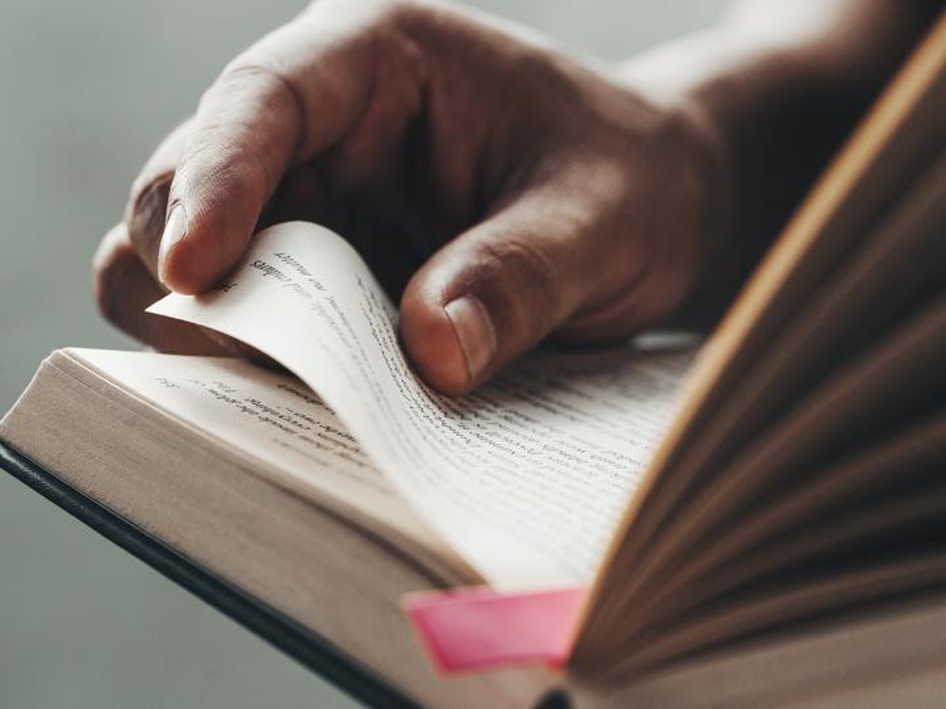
Tell me how far into the scene the pink sticky tab sits, measured from the camera. Use cm. -> 26.9 centimeters
